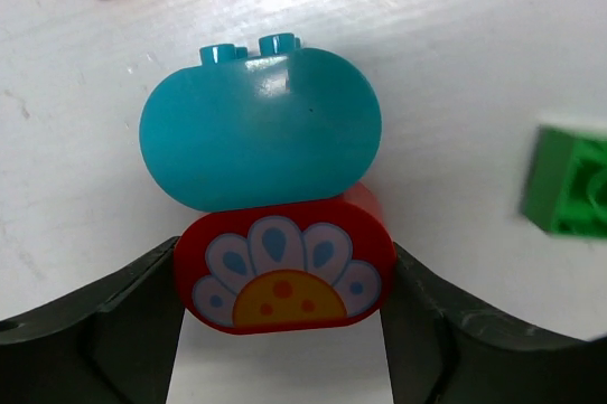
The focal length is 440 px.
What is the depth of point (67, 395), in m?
0.07
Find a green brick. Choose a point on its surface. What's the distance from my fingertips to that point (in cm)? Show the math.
Where the fingertips would meet: at (283, 248), depth ≈ 14.9 cm
Green brick: at (595, 186), depth ≈ 12.9 cm
Ahead = object depth - fingertip depth = 12.9 - 14.9 = -2.0 cm
Right of the fingertips ≈ 9.3 cm
Down from the fingertips ≈ -2.1 cm
Distance = √(ahead² + right² + down²) = √((-2.0)² + 9.3² + (-2.1)²) = 9.7 cm
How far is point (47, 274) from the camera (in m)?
0.17
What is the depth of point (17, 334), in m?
0.07
